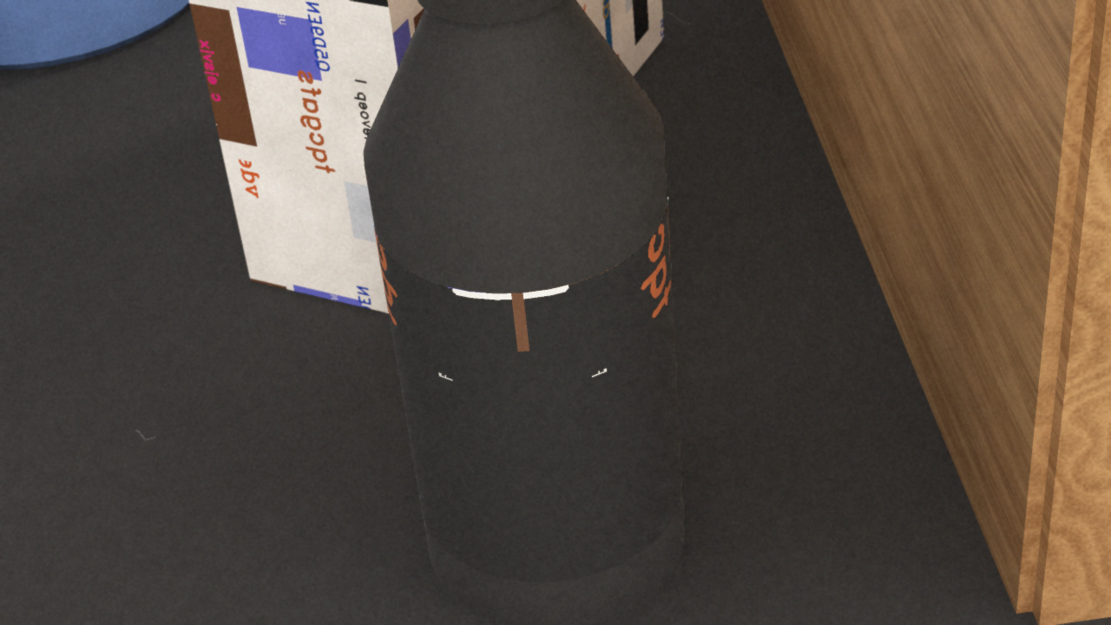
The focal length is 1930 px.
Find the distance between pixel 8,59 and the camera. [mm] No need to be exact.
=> About 625 mm from the camera.
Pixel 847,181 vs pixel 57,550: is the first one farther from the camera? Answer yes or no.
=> yes
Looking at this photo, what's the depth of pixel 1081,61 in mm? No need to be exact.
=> About 328 mm.
